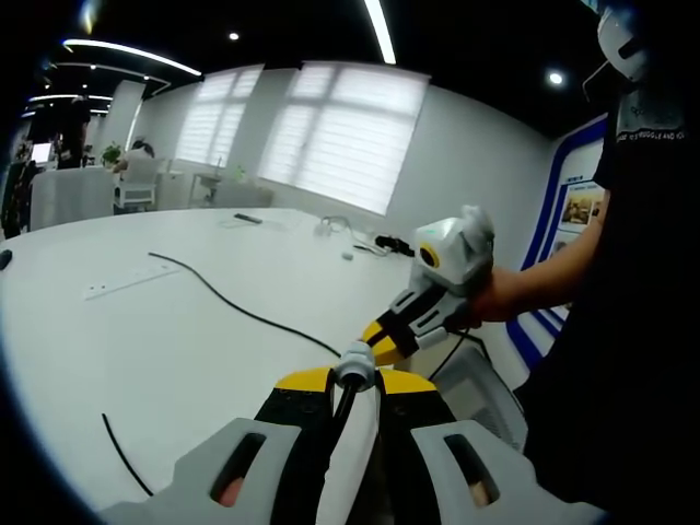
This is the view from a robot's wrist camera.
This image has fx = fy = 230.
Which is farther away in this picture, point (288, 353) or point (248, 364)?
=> point (288, 353)
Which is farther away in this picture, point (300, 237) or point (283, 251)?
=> point (300, 237)
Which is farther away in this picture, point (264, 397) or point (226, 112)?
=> point (226, 112)
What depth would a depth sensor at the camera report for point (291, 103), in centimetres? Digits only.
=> 244.5
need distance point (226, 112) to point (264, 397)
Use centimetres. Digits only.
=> 411.4
